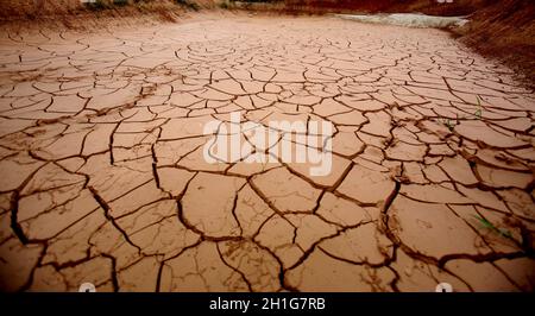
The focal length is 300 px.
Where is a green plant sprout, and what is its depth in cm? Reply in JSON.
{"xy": [493, 227], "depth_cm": 67.5}
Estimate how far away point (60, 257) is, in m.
0.620
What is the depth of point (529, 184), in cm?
79.2
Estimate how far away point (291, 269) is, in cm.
61.0
